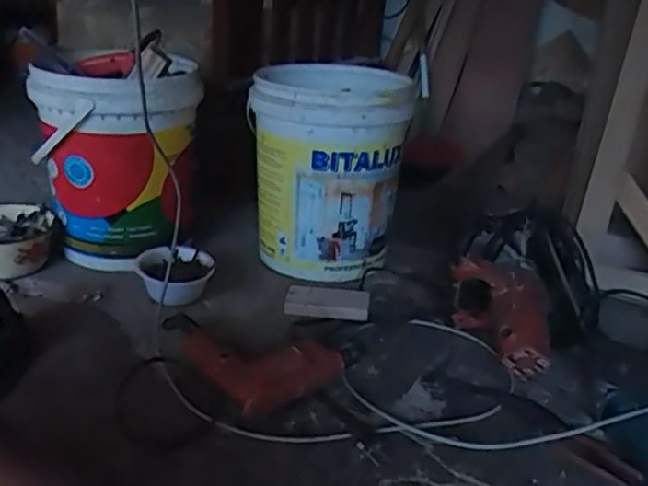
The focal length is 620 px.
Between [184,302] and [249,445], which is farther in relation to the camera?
[184,302]

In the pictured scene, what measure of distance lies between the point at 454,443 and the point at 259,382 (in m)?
0.268

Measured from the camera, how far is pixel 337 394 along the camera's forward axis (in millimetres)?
903

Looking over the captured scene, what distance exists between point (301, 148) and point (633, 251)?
75.1 cm

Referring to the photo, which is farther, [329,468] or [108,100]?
[108,100]

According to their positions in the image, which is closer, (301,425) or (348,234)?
(301,425)

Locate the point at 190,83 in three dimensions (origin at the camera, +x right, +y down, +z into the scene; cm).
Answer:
(-24.1, -28.9, 111.7)

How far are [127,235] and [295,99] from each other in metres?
0.404

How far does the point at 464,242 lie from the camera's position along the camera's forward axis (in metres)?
1.032

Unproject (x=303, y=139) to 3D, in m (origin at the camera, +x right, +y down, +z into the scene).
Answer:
(-0.036, -0.177, 1.063)

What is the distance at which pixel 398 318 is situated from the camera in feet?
3.680

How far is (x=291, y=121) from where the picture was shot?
3.445 ft

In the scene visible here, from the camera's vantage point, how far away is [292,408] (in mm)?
875

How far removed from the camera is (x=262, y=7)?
1.353 m

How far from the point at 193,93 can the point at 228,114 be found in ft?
0.846

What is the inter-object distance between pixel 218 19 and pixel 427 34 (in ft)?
2.409

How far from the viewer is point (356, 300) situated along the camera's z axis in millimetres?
1090

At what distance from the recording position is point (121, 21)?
1396mm

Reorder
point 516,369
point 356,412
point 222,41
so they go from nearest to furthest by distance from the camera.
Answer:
point 356,412 → point 516,369 → point 222,41

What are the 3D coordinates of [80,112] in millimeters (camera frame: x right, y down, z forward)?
(-401, -215, 1012)

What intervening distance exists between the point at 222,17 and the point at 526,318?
835mm

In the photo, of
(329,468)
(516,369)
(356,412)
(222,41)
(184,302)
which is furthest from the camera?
(222,41)

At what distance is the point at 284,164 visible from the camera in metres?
1.091
